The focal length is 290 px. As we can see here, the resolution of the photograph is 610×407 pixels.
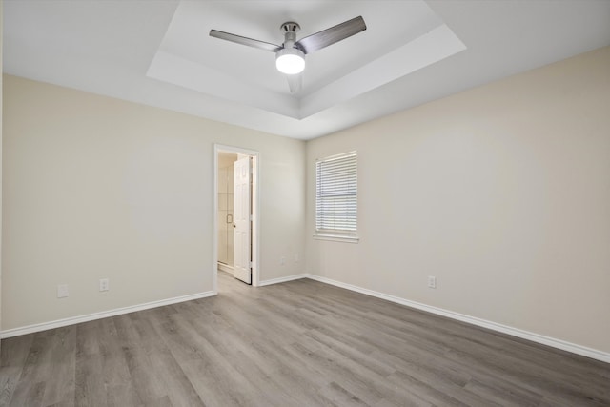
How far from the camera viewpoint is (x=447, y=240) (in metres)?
3.26

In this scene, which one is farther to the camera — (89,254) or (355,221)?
(355,221)

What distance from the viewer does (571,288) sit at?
246 centimetres

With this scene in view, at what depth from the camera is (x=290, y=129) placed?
448cm

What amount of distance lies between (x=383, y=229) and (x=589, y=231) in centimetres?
200

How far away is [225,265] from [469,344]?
14.4 feet

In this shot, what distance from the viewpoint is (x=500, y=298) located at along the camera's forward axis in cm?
284

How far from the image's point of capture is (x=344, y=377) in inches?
82.5

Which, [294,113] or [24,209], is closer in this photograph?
[24,209]

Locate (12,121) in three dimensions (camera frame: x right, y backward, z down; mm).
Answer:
(-2807, -2791, -788)

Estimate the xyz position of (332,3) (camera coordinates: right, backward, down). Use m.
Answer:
(0.21, -2.28, -1.57)

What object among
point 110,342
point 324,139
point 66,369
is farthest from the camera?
point 324,139

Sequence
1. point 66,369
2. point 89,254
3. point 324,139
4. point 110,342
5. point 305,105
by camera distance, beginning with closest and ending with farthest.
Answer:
point 66,369, point 110,342, point 89,254, point 305,105, point 324,139

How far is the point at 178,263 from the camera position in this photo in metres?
3.77

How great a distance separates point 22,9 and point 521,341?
184 inches

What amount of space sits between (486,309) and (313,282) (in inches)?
99.9

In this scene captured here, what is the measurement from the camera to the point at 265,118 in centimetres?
400

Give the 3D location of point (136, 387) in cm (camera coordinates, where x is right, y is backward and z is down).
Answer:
(-115, -199, 126)

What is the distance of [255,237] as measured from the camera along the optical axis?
4.58 meters

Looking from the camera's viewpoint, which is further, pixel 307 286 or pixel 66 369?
pixel 307 286

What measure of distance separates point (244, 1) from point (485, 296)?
137 inches

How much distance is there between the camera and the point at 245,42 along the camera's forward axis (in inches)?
91.4

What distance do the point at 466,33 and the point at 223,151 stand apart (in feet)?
10.6
